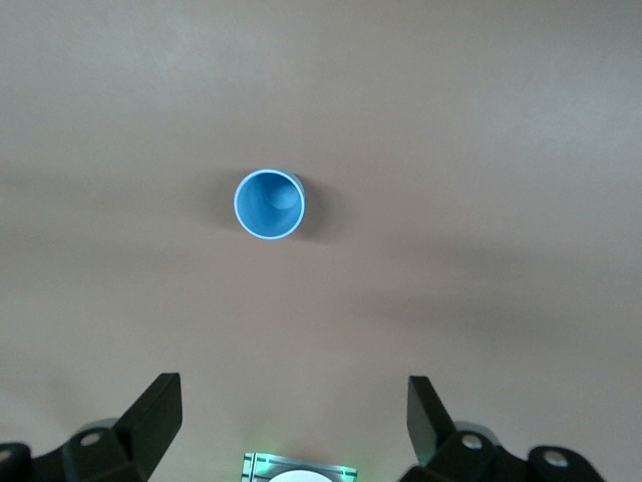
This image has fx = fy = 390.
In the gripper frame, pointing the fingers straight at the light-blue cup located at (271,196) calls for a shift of 5.7 centimeters left and 8.0 centimeters up.
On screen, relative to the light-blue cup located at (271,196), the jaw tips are lower.
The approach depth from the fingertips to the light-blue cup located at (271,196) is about 37.7 centimeters.
